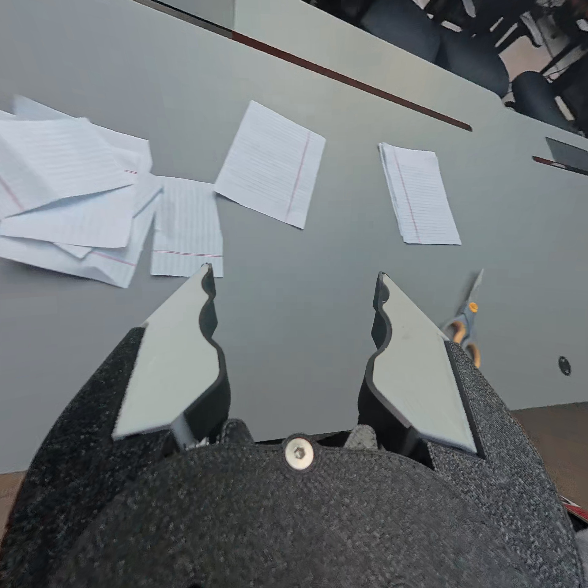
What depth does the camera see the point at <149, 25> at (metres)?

0.346

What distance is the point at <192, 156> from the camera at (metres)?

0.320

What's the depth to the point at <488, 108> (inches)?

24.9

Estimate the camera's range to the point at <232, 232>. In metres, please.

0.312

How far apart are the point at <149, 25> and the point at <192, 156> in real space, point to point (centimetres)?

21.2

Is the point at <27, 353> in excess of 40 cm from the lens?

no

